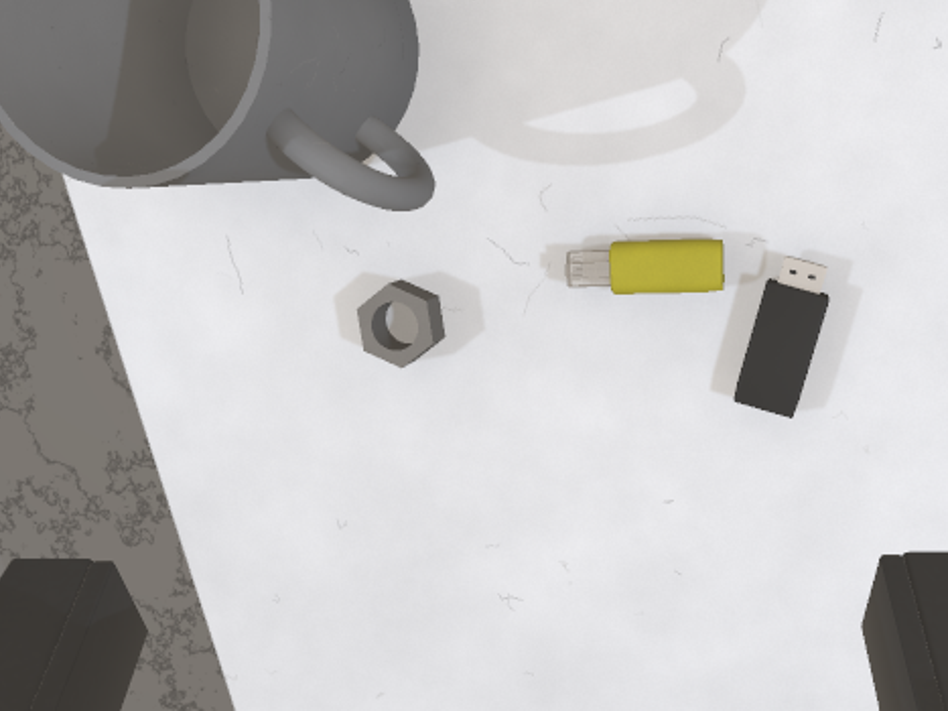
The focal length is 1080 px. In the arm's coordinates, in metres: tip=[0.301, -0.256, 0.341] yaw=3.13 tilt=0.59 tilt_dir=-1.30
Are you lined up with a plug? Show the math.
Plug: pixel (650, 267)
Where the gripper would land: (703, 292)
Offset right in the picture ≈ -0.017 m
Offset up in the picture ≈ 0.009 m
Picture right, in the arm's axes = (cos(yaw), sin(yaw)) = (cos(3.13), sin(3.13)) = (-1.000, 0.012)
Picture up, in the arm's axes = (-sin(yaw), cos(yaw)) = (-0.012, -1.000)
Move = offset right * picture right + offset up * picture up = -0.017 * (-1.000, 0.012) + 0.009 * (-0.012, -1.000) = (0.017, -0.009) m
Goal = tip + move = (0.301, -0.256) + (0.017, -0.009) = (0.318, -0.265) m
Distance to move = sqrt(0.017^2 + (-0.009)^2) = 0.019 m
Lined up (within 0.02 m)? 0.019 < 0.02, so yes
